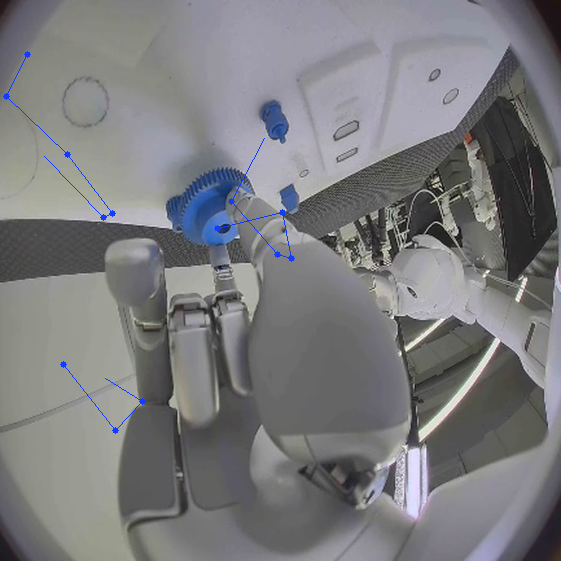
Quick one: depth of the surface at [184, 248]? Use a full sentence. The estimated depth of the surface at [184, 248] from the camera is 0.240 meters.
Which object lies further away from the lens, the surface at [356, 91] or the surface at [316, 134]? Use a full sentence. Ranking the surface at [356, 91] and the surface at [316, 134] by depth, the farther comes out as the surface at [316, 134].
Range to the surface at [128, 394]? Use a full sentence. The surface at [128, 394] appears at a camera distance of 0.564 meters.
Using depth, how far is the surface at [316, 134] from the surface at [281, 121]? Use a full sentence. The segment joining the surface at [316, 134] and the surface at [281, 121] has a length of 0.044 meters.
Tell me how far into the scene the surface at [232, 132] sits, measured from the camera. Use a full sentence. Looking through the camera, the surface at [232, 132] is about 0.097 meters away.
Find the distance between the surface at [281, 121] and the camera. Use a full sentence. The camera's distance to the surface at [281, 121] comes out to 0.089 meters.
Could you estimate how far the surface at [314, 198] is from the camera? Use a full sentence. The camera is separated from the surface at [314, 198] by 0.277 meters.
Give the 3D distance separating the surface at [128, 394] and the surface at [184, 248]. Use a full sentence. The real-world distance between the surface at [128, 394] and the surface at [184, 248] is approximately 0.798 meters.
